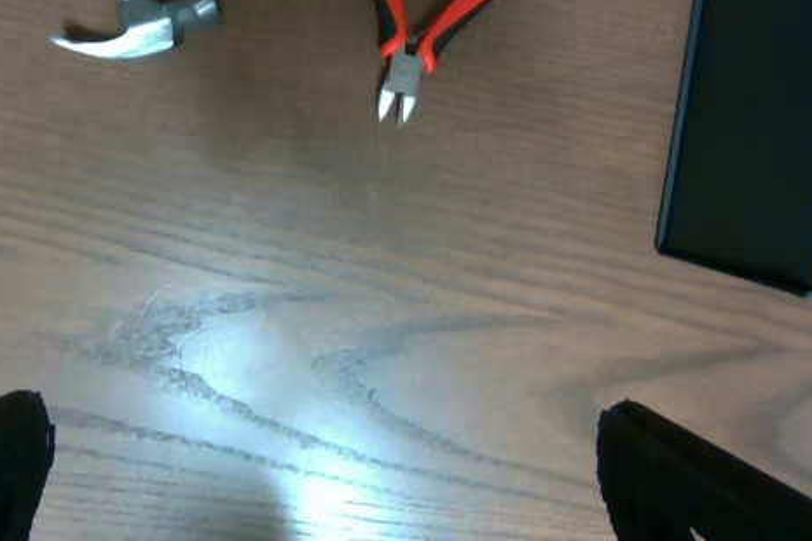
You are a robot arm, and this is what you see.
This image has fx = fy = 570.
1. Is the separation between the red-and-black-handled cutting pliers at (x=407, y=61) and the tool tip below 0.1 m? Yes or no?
No
